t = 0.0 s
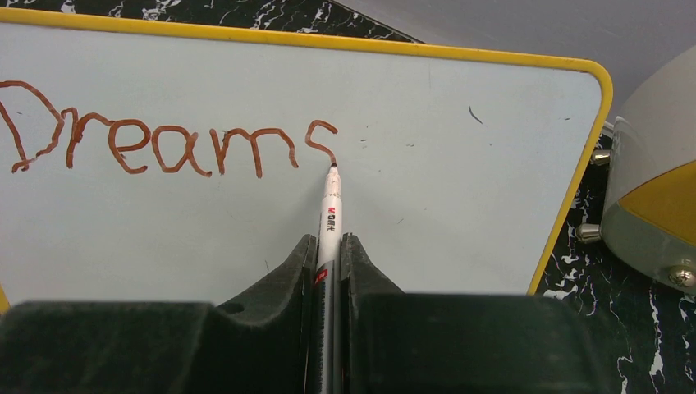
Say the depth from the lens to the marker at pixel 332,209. 15.7 cm
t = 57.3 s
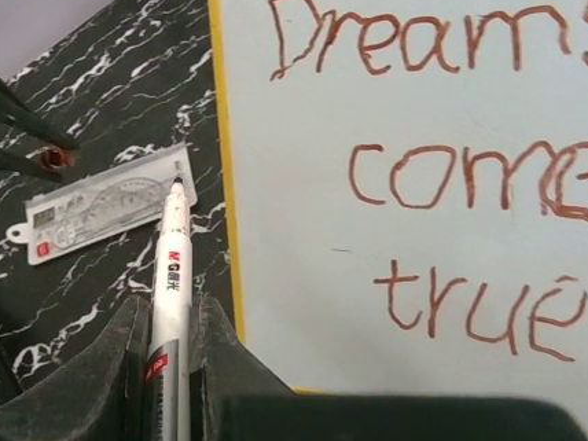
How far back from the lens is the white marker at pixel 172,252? 15.4 cm
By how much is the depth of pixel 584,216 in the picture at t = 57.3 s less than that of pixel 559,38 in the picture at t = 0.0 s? 16.7 cm
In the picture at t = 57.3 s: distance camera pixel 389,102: 31.6 cm
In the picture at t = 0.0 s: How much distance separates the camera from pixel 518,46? 50.8 cm
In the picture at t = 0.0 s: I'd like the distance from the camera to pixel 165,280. 22.2 cm
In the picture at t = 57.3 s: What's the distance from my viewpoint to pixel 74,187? 57.7 cm
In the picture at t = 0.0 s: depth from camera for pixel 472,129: 19.9 cm
